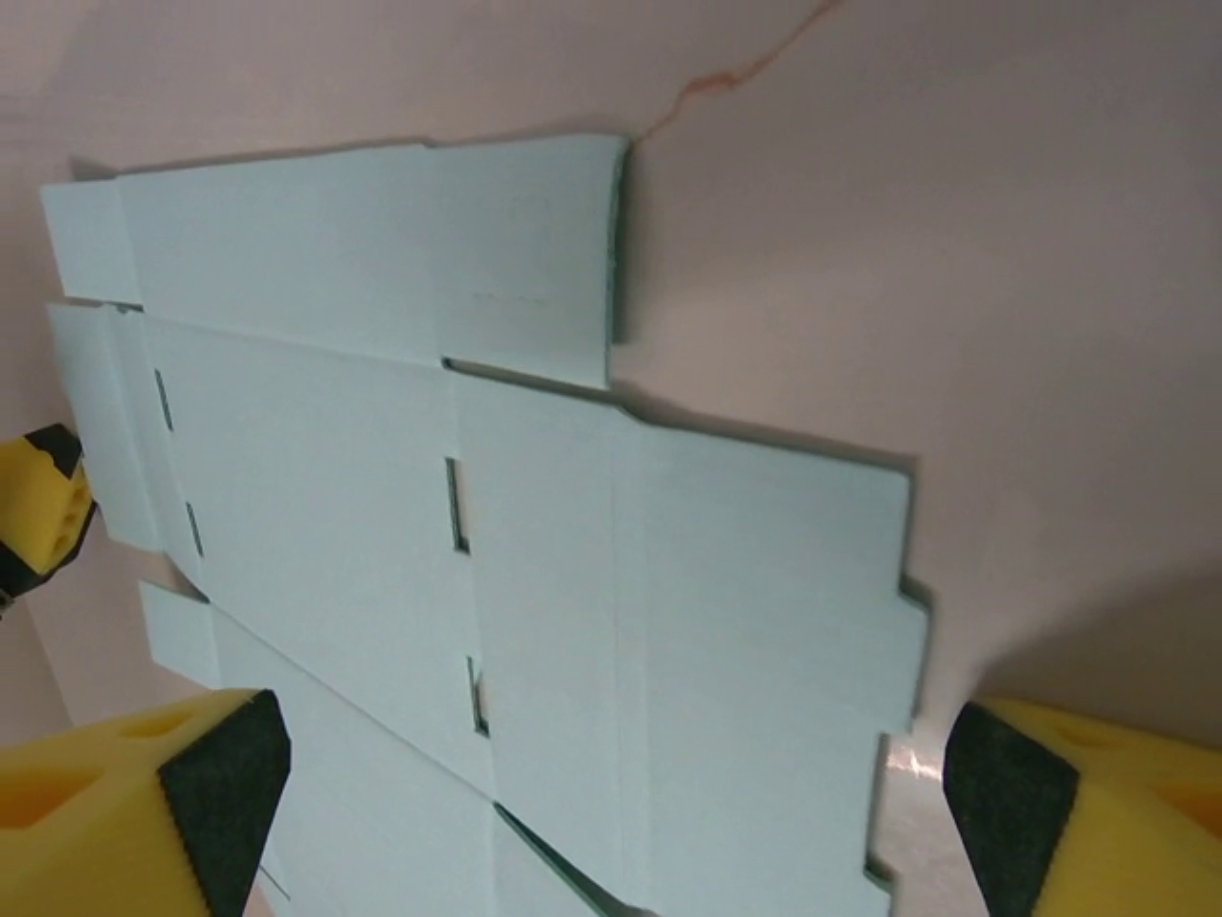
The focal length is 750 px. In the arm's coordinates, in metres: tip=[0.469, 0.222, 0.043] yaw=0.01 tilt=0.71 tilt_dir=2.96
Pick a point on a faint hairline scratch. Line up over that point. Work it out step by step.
Faint hairline scratch: pixel (722, 81)
Going straight down, the gripper lands at: (732, 636)
Gap right in the picture ≈ -0.005 m
Gap up in the picture ≈ 0.076 m
Picture right, in the arm's axes = (cos(yaw), sin(yaw)) = (cos(0.01), sin(0.01)) = (1.000, 0.010)
Picture up, in the arm's axes = (-sin(yaw), cos(yaw)) = (-0.010, 1.000)
Move = gap right · picture right + gap up · picture up = -0.005 · (1.000, 0.010) + 0.076 · (-0.010, 1.000) = (-0.006, 0.076) m
New position = tip + move = (0.469, 0.222) + (-0.006, 0.076) = (0.463, 0.298) m
Distance to move = √((-0.006)² + 0.076²) = 0.076 m
Lined up before the move (within 0.02 m)? 0.076 ≥ 0.02, so no
